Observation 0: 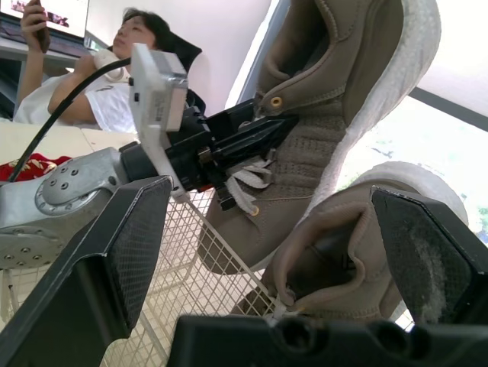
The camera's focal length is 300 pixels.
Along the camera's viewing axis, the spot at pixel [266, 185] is 8.6 inches out.
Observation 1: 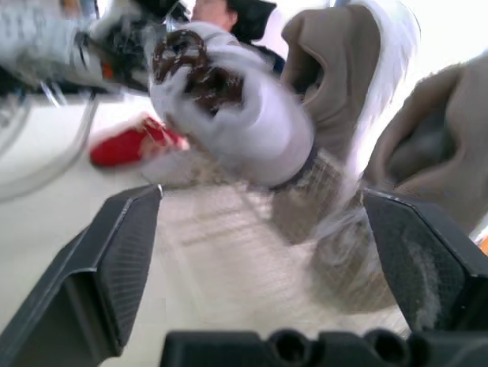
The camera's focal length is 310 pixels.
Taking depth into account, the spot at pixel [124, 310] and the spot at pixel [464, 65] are 8.1 inches apart.
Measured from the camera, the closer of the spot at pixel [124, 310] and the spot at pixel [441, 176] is the spot at pixel [124, 310].
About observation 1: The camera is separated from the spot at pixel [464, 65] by 6.8 inches.
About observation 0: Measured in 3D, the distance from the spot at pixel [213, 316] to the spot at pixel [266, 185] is 6.7 inches.
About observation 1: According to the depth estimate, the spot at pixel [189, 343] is 1.8 inches from the camera.
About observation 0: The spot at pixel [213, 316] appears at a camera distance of 1.9 inches.
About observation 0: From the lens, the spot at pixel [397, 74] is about 6.6 inches away.
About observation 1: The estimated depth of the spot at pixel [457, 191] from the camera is 7.6 inches.
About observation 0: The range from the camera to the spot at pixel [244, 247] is 9.3 inches.
